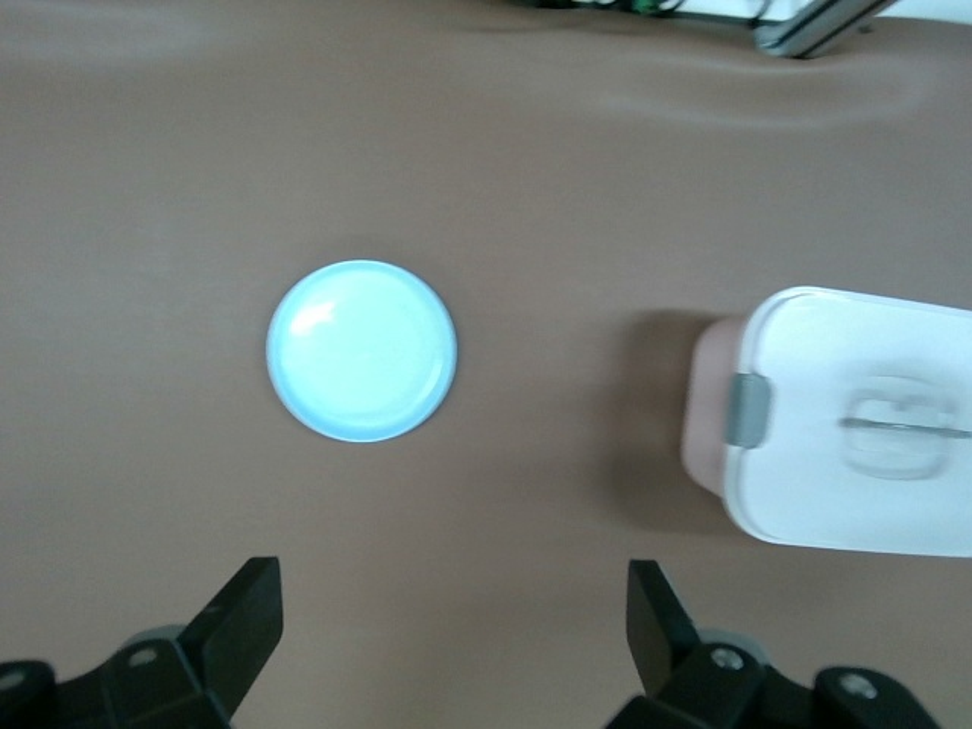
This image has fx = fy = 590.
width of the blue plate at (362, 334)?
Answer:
~19.2 cm
